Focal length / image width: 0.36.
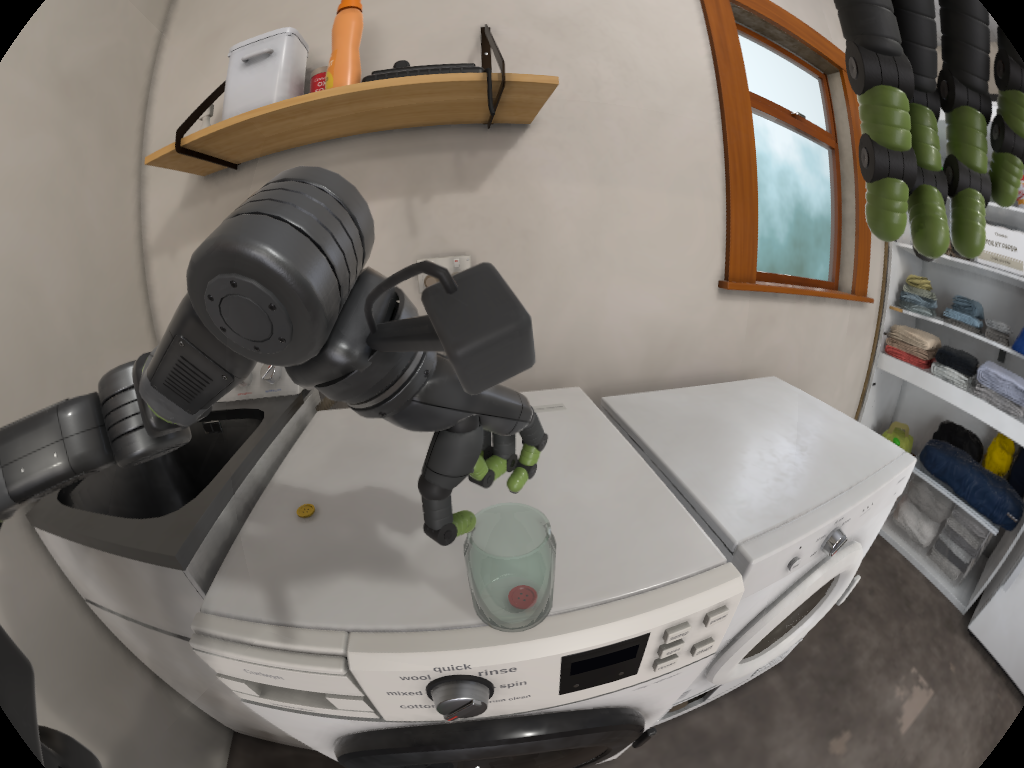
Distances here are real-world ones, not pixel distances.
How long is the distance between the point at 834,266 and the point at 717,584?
5.140 feet

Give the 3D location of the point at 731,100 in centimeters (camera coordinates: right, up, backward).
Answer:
(64.2, 82.9, -69.9)

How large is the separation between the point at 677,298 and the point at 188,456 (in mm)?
1370

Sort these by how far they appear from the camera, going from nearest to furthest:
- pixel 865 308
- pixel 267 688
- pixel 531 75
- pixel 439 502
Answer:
1. pixel 439 502
2. pixel 267 688
3. pixel 531 75
4. pixel 865 308

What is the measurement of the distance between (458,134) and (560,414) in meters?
0.660

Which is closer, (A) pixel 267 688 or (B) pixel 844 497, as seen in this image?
(A) pixel 267 688

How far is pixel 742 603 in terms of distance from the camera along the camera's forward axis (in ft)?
1.318

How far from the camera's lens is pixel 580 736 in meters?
0.280

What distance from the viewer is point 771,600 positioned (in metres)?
0.435

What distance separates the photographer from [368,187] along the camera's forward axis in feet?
2.290

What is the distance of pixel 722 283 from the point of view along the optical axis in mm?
900

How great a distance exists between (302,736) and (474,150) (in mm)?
1150

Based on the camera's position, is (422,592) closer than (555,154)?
Yes

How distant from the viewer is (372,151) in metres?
0.668

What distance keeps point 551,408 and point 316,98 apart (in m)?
0.734

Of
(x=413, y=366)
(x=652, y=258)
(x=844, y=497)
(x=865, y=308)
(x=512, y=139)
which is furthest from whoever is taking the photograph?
(x=865, y=308)

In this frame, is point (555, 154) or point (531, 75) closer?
point (531, 75)

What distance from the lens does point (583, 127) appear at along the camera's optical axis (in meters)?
0.719

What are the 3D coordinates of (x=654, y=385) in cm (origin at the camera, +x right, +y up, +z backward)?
(41.2, -0.4, -100.0)

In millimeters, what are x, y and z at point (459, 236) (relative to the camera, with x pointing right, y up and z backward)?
(-119, 335, -776)

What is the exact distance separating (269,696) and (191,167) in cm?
100.2

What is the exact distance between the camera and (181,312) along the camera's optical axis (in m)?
0.118

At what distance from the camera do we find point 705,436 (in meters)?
0.636
